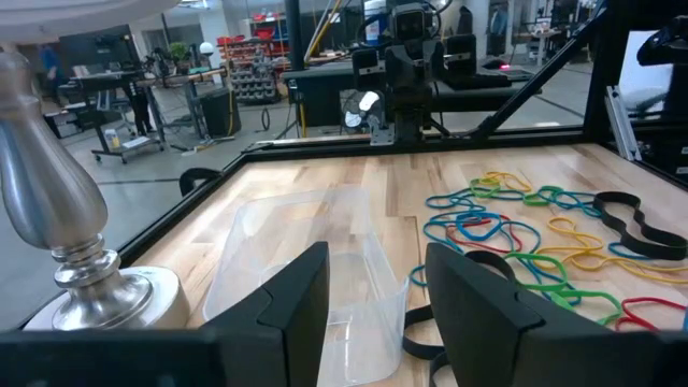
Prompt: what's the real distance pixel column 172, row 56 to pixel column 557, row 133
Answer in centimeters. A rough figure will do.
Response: 380 centimeters

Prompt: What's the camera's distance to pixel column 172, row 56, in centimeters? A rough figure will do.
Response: 344 centimeters

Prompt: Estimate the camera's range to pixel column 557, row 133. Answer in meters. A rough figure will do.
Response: 0.53 meters

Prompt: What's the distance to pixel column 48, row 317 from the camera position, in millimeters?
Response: 274 millimeters

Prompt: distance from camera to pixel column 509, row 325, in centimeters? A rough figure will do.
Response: 6 centimeters

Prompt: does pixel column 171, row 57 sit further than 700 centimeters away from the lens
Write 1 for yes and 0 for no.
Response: 0

